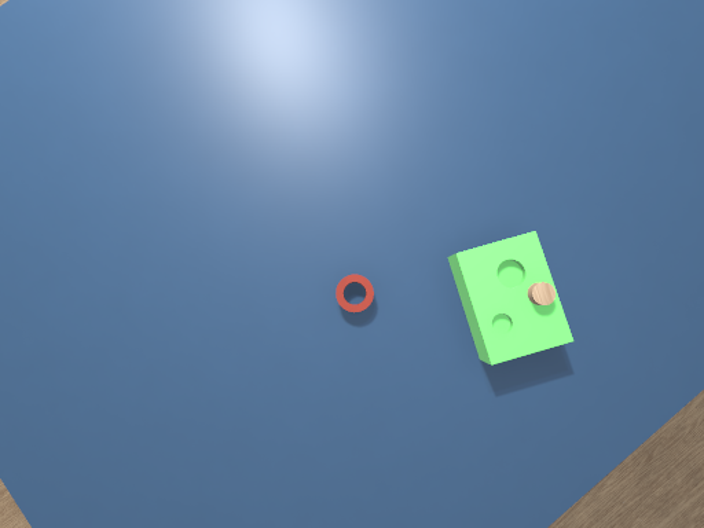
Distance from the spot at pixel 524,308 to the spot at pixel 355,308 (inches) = 8.8
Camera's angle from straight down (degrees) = 6
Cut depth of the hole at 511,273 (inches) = 0.4
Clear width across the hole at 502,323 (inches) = 1.1
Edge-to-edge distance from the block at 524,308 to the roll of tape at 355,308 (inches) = 4.7
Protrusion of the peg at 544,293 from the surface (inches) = 0.5
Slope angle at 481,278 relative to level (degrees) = 0
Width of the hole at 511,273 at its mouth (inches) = 1.5
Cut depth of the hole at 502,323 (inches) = 0.3
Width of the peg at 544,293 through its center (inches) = 1.2
